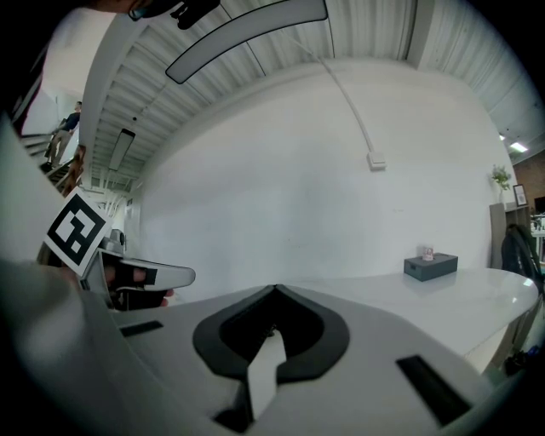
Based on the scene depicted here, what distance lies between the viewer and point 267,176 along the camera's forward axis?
2.490 ft

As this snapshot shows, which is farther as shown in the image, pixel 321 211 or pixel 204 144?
pixel 204 144

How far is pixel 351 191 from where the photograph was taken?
1.943 feet

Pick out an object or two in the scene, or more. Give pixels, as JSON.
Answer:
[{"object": "tissue box", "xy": [431, 266]}]

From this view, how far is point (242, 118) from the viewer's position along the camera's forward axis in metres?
0.885

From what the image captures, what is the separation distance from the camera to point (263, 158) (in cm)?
77.9

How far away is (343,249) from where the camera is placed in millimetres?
587

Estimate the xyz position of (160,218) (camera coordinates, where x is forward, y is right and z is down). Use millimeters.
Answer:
(1205, -1321, -10)

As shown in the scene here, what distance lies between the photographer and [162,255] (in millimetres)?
1153

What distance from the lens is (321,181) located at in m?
0.648

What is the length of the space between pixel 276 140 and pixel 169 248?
4.637 feet

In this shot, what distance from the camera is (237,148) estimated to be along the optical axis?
866 mm

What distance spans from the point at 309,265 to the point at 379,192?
525mm

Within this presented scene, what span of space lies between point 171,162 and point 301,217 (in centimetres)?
163.2

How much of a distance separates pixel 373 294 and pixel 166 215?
175.9 centimetres

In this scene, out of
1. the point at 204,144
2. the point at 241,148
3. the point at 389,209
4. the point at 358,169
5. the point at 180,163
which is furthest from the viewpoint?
the point at 180,163

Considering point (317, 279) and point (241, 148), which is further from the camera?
point (241, 148)

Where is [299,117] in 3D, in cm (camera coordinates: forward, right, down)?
(71.6, 16.6, -68.1)
